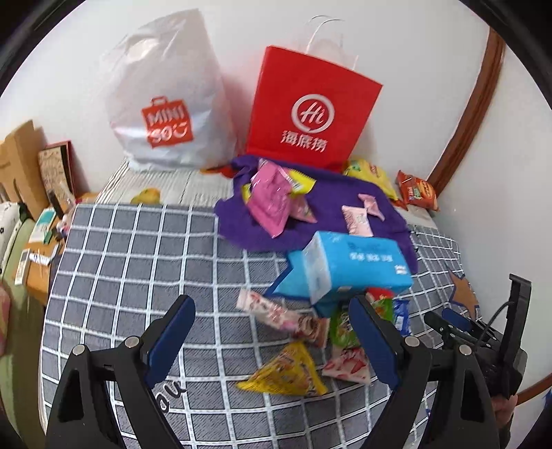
Give an estimate of the distance between the point at (438, 296) and the point at (182, 227).
A: 19.7 inches B: 29.1 inches C: 43.1 inches D: 13.3 inches
A
How far into the scene is the point at (202, 117), counting from the camera?
A: 12.0 inches B: 21.2 inches C: 6.8 inches D: 3.8 inches
A
Range to the point at (136, 132)?
A: 11.7 inches B: 25.5 inches
A
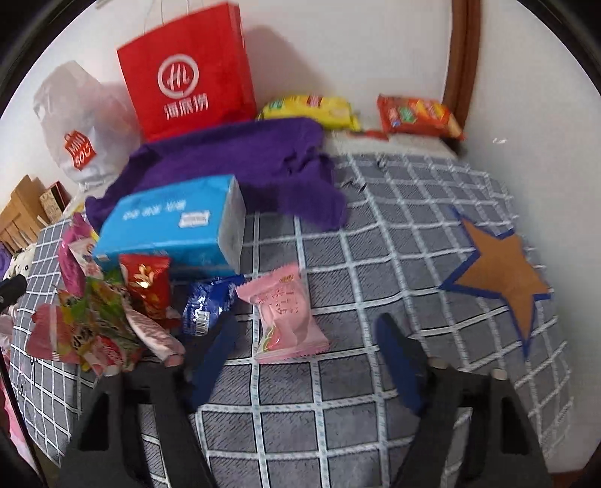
Give an estimate of the distance between the point at (440, 330) and the point at (264, 253).
A: 3.9 inches B: 2.2 inches C: 6.8 inches D: 1.3 inches
C
How far into the scene is the point at (440, 330), counting from the camera?
A: 0.7 inches B: 1.5 inches C: 3.0 inches D: 6.2 inches
D
Range to the point at (231, 217)?
A: 13.1 inches B: 7.7 inches C: 4.5 inches
B
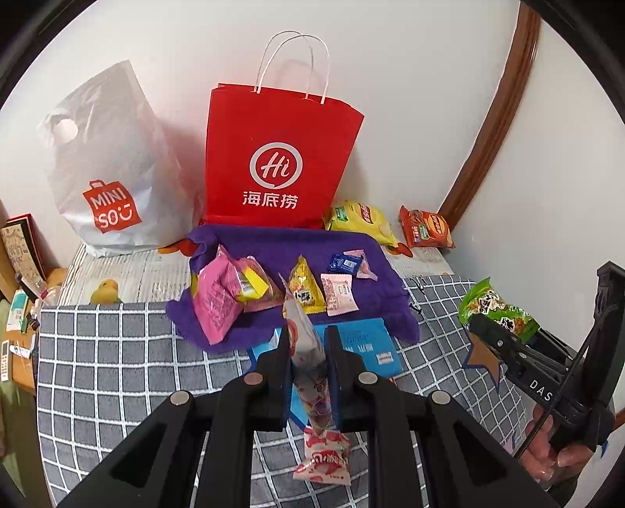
Give an estimate of the distance between the point at (192, 177) and the point at (442, 369).
A: 8.1 inches B: 11.6 inches C: 23.6 inches D: 16.5 inches
C
How far into the scene is the point at (442, 369), counting from the camera?
A: 5.1 inches B: 8.4 inches C: 22.9 inches D: 13.9 inches
D
Range to the point at (192, 177)?
A: 26.9 inches B: 10.1 inches C: 16.5 inches
C
